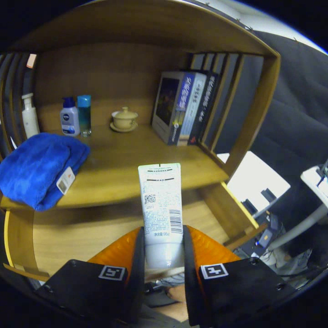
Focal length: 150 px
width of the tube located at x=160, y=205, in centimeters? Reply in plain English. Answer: The real width of the tube located at x=160, y=205 is roughly 3 centimeters.
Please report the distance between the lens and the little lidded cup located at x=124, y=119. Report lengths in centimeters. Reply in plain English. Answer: The z-distance from the camera to the little lidded cup located at x=124, y=119 is 44 centimeters.
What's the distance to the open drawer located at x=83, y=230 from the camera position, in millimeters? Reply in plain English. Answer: The open drawer located at x=83, y=230 lies at roughly 317 millimeters from the camera.
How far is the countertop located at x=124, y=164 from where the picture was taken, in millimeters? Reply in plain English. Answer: Looking through the camera, the countertop located at x=124, y=164 is about 348 millimeters away.
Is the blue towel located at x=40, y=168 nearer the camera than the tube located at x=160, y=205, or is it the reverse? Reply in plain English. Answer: Of the blue towel located at x=40, y=168 and the tube located at x=160, y=205, the camera is closer to the tube.
